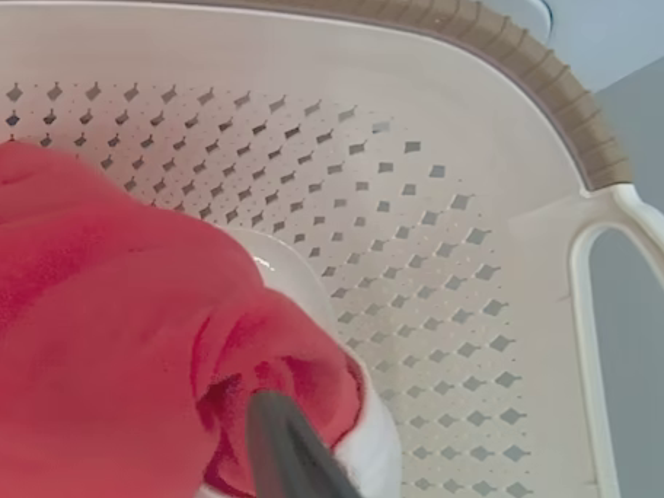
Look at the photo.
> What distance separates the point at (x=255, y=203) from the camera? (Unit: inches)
around 10.6 inches
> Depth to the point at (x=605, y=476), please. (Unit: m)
around 0.206 meters
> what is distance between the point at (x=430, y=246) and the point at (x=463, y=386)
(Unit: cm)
around 4.4 centimeters
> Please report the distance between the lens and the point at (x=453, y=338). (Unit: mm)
around 240 millimeters
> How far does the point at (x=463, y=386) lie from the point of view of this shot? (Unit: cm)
around 23.7 centimeters
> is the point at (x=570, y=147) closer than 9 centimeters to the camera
no
